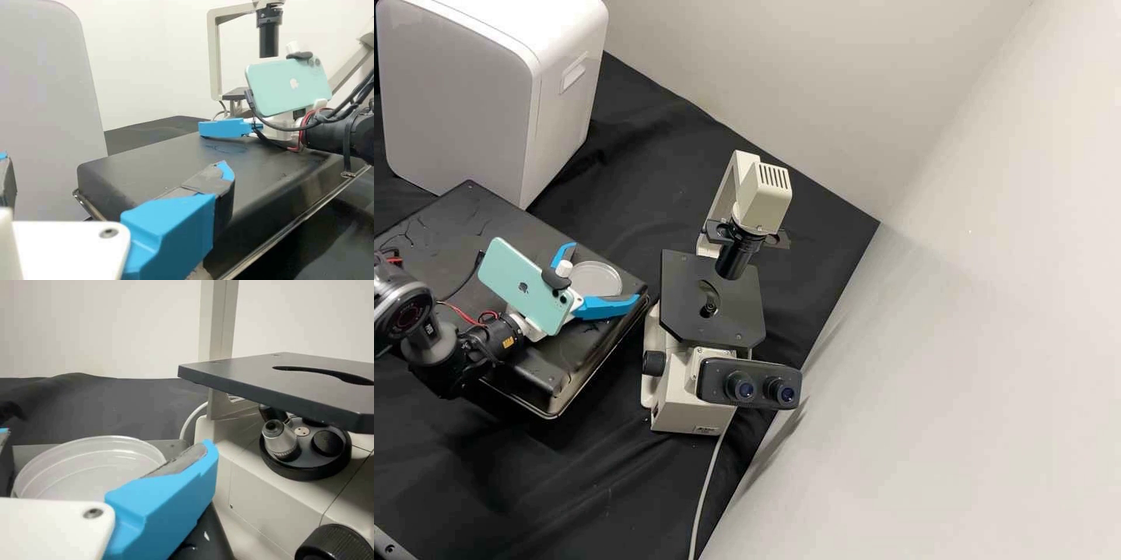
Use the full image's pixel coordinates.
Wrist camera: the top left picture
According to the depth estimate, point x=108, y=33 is 1.128 metres from the camera.
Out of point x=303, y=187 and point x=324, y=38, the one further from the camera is point x=324, y=38.
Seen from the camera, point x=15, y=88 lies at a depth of 0.371 metres.
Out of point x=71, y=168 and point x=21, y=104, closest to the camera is point x=21, y=104.
